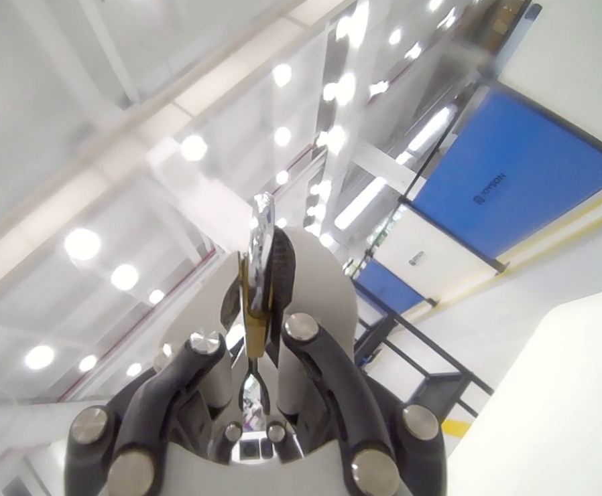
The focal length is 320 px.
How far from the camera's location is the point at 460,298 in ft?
11.94

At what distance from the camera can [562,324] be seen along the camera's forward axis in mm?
549

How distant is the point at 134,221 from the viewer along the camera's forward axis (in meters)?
3.09

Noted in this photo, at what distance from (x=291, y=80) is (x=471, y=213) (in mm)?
2284

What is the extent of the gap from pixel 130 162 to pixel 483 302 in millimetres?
3223

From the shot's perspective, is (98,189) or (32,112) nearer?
(32,112)

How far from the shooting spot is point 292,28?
110.13 inches

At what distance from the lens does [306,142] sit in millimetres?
4522

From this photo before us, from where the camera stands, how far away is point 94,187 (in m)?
2.24

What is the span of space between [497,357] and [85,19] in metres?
3.38

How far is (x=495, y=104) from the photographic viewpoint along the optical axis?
218.7cm

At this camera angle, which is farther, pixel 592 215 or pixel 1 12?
pixel 592 215

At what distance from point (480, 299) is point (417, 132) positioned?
3.20 m

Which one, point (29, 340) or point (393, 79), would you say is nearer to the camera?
point (29, 340)

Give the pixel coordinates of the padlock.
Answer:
[256,292]

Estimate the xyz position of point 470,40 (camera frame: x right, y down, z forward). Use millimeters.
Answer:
(2369, -2903, 4674)

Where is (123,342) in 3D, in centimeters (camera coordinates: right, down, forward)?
(-234.7, 125.5, 399.2)

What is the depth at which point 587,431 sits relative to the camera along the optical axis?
348 millimetres
